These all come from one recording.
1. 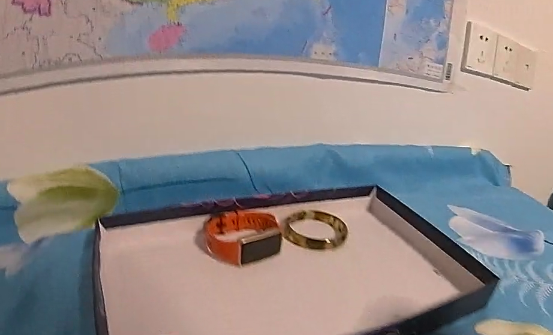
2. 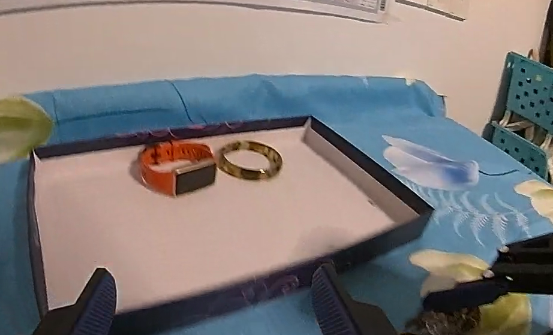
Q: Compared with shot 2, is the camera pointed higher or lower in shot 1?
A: higher
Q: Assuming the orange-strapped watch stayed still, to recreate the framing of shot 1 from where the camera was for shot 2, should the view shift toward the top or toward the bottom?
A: toward the top
